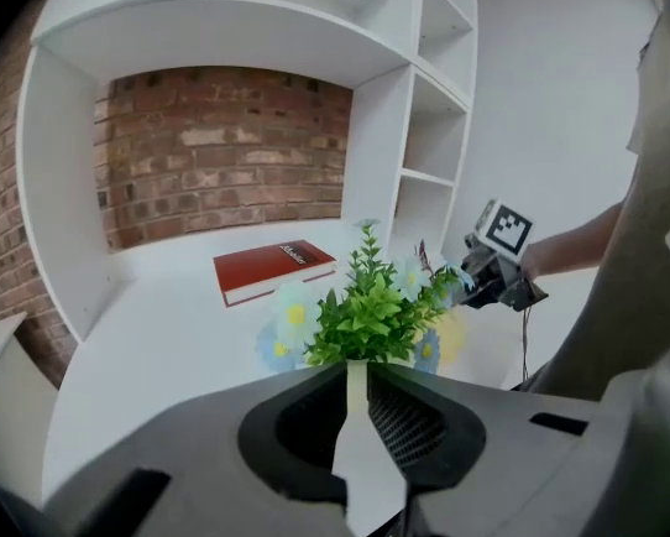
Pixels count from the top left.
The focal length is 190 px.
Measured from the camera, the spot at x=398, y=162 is three hundred seventy-one millimetres away.
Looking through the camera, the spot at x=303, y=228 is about five hundred eighty-four millimetres away.
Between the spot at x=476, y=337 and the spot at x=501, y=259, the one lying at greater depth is the spot at x=476, y=337.
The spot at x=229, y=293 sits three hundred twenty-one millimetres from the camera.
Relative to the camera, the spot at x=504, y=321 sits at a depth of three hundred millimetres.
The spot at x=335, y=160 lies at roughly six hundred nine millimetres from the camera.
